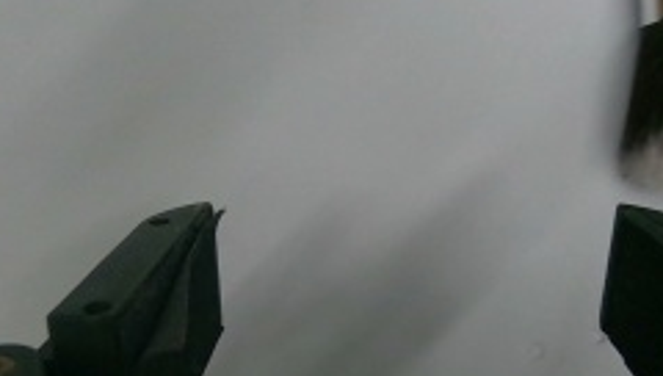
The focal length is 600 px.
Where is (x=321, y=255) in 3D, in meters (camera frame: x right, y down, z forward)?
(-0.002, 0.015, 0.130)

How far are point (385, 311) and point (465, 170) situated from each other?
36 mm

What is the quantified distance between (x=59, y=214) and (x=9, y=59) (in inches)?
1.29

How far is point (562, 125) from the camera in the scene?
0.132 meters

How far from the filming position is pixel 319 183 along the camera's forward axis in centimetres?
12.9

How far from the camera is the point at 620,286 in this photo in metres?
0.093

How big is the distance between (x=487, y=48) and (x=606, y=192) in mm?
42

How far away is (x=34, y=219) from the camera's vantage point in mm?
126

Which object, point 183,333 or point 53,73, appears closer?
point 183,333

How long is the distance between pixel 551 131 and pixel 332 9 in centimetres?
5.5

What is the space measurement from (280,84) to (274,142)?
1.2 centimetres

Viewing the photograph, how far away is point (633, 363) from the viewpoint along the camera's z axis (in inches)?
3.50

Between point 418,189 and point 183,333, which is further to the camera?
point 418,189

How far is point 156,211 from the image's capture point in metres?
0.128

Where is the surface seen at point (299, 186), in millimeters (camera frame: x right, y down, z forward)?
(-7, 0, 129)

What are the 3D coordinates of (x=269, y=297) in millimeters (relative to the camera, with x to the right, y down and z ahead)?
(-13, 24, 129)

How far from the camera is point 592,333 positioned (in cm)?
13.4

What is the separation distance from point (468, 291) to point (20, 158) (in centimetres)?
9.9

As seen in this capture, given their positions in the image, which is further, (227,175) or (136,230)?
(227,175)

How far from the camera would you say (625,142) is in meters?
0.133

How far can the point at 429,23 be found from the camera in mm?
130
